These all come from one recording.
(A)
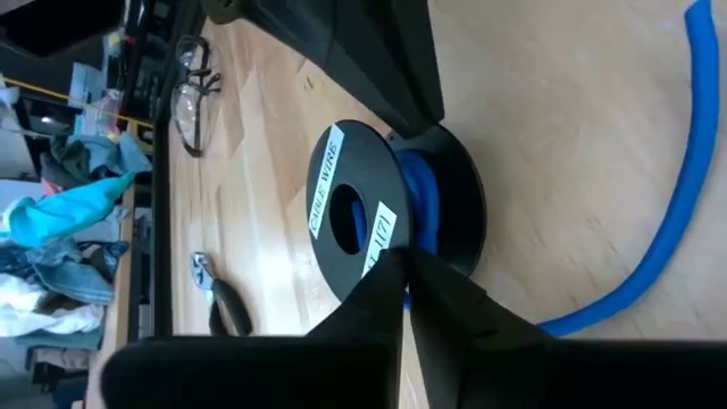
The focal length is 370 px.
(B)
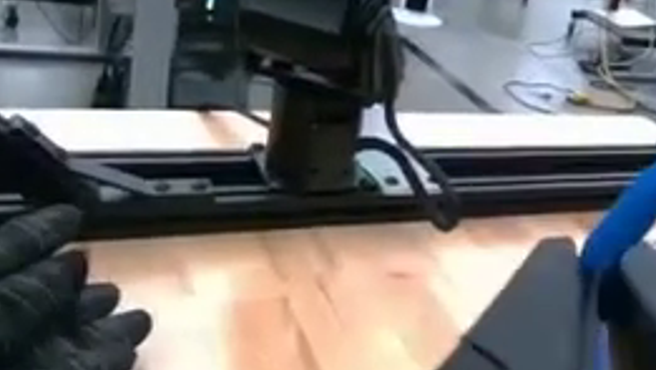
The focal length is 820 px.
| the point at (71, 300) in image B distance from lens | 0.38m |
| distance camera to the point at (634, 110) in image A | 0.10m |
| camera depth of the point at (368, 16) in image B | 0.45m |
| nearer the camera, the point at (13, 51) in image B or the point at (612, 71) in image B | The point at (13, 51) in image B |
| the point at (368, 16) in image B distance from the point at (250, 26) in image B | 0.07m |
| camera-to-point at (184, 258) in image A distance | 0.45m |
